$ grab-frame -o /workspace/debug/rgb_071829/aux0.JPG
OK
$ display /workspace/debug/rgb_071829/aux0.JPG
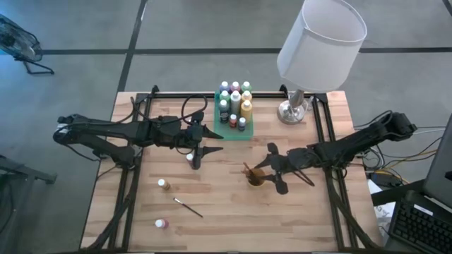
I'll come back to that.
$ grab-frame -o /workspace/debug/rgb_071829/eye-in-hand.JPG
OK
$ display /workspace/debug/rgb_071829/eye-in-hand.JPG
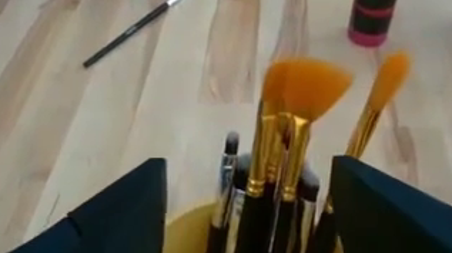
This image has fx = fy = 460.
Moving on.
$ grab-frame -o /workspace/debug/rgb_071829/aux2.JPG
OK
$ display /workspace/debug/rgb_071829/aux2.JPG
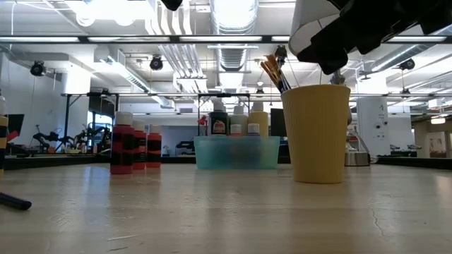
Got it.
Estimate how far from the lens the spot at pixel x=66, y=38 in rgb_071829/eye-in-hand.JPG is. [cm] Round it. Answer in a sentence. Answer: The spot at pixel x=66, y=38 in rgb_071829/eye-in-hand.JPG appears at a camera distance of 41 cm.
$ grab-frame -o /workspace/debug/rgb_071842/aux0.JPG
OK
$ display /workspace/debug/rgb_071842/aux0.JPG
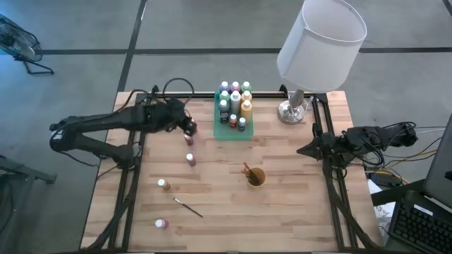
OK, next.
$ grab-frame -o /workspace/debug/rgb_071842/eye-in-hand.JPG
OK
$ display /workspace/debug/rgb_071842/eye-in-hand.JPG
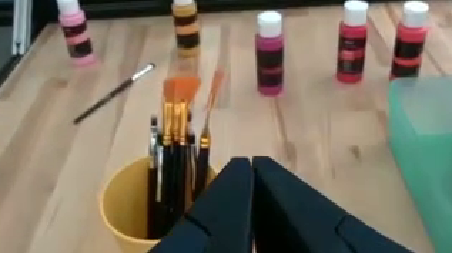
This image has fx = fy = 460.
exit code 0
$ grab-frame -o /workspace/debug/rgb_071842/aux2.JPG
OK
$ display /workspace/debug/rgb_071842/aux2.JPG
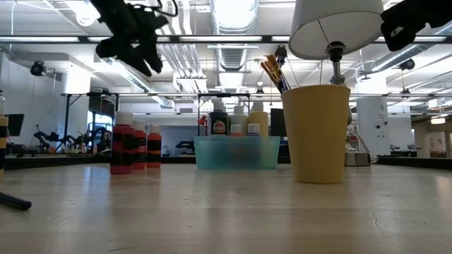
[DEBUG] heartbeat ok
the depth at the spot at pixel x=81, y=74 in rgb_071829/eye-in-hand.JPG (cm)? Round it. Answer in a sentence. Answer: The depth of the spot at pixel x=81, y=74 in rgb_071829/eye-in-hand.JPG is 38 cm.
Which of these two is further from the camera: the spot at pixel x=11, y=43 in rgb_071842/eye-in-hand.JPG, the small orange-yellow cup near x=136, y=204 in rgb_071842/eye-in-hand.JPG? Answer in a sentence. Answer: Of the spot at pixel x=11, y=43 in rgb_071842/eye-in-hand.JPG and the small orange-yellow cup near x=136, y=204 in rgb_071842/eye-in-hand.JPG, the one sitting further away is the spot at pixel x=11, y=43 in rgb_071842/eye-in-hand.JPG.
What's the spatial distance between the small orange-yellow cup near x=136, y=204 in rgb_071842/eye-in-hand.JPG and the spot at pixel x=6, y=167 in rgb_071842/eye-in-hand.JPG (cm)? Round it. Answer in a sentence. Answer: The distance from the small orange-yellow cup near x=136, y=204 in rgb_071842/eye-in-hand.JPG to the spot at pixel x=6, y=167 in rgb_071842/eye-in-hand.JPG is 23 cm.
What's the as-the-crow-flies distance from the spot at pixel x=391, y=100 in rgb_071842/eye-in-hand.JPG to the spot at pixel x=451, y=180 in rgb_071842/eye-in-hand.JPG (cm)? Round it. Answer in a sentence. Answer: The distance from the spot at pixel x=391, y=100 in rgb_071842/eye-in-hand.JPG to the spot at pixel x=451, y=180 in rgb_071842/eye-in-hand.JPG is 9 cm.
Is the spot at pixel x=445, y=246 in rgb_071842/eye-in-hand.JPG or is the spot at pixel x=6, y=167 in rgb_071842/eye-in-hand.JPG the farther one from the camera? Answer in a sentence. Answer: Comparing how far the spot at pixel x=445, y=246 in rgb_071842/eye-in-hand.JPG and the spot at pixel x=6, y=167 in rgb_071842/eye-in-hand.JPG are from the camera, the farther is the spot at pixel x=6, y=167 in rgb_071842/eye-in-hand.JPG.
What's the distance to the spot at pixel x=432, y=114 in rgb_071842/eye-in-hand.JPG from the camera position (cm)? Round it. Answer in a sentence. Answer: The depth at the spot at pixel x=432, y=114 in rgb_071842/eye-in-hand.JPG is 48 cm.
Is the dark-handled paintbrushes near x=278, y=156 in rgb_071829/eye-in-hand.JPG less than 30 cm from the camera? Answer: yes
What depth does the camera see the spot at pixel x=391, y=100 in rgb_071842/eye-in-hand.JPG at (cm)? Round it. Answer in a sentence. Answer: The depth at the spot at pixel x=391, y=100 in rgb_071842/eye-in-hand.JPG is 45 cm.
